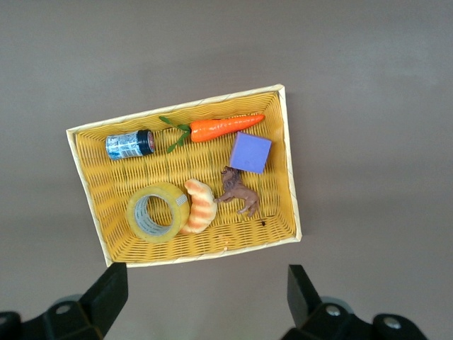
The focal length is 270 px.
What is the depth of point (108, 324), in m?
0.127
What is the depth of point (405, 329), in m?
0.092
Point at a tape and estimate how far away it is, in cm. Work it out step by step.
Pixel: (144, 227)
Opposite edges: (135, 234), (180, 189)
Size in pixels = √((180 - 135)² + (234 - 189)²) = 64 px
True size ≈ 12.0 cm
Distance from the camera = focal length × true size / size in pixels = 270 × 12.0 / 64 = 50.6 cm
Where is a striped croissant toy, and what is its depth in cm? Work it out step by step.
Pixel: (203, 209)
Opposite edges: (196, 233), (202, 182)
Size in pixels = √((202 - 196)² + (233 - 182)²) = 51 px
True size ≈ 10.3 cm
Distance from the camera = focal length × true size / size in pixels = 270 × 10.3 / 51 = 54.5 cm
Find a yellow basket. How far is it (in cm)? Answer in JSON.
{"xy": [110, 182], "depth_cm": 55.9}
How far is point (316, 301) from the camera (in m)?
0.114
